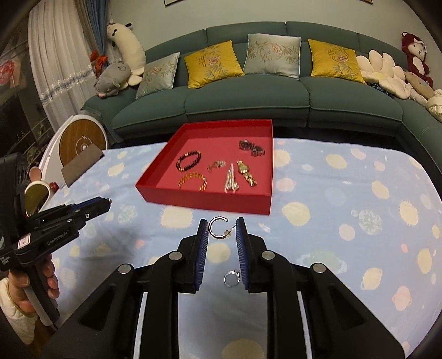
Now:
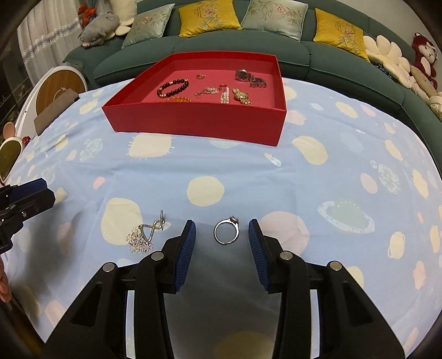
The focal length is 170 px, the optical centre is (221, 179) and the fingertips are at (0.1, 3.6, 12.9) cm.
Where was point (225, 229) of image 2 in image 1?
[231, 278]
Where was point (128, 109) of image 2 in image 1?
[157, 190]
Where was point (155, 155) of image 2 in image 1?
[181, 226]
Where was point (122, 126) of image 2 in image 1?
[153, 199]
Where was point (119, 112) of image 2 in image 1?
[150, 191]
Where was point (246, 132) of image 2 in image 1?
[246, 207]
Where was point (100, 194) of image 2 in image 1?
[142, 253]
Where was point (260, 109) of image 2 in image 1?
[255, 196]
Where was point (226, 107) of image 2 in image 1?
[231, 195]
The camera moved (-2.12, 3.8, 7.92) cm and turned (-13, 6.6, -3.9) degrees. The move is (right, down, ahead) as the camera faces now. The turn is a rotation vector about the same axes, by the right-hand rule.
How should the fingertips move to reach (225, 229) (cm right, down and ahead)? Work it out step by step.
Same point in image 1: (231, 278)
Lens distortion: large, but it has little effect on this depth
Corrected for the turn = (231, 278) rotated by (13, -6.6, 3.9) degrees = (206, 232)
Shift in x = 206 - 225 = -19 px
Pixels from centre = 206 - 221 = -15 px
Depth = (focal length * move right - pixels from centre * move ahead) / shift = (170 * (-2.12) - (-15) * 7.92) / (-19) = (-360.4 - (-118.8)) / (-19) = -241.6 / (-19) = 12.7 cm
Right of the camera = (x - centre x) * depth / focal length = (225 - 221) * 12.7 / 170 = 0.3 cm
Down from the camera = (y - centre y) * depth / focal length = (229 - 179) * 12.7 / 170 = 3.7 cm
Offset = (right, down, depth) - fingertips = (0.3, 3.7, 12.7) - (0.1, 3.6, 12.9) = (0.2, 0.1, -0.2) cm
Is that point where the fingertips would close? yes
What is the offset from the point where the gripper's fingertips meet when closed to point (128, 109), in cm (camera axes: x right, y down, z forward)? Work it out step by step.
Same point in image 1: (157, 190)
Lens distortion: too large to triangulate
Depth by eye ≈ 18.0 cm
Right of the camera ≈ -11.9 cm
Down from the camera ≈ -8.9 cm
Offset = (right, down, depth) - fingertips = (-11.9, -8.9, 18.0) - (0.1, 3.6, 12.9) = (-12.0, -12.5, 5.1) cm
Is that point where the fingertips would close? no
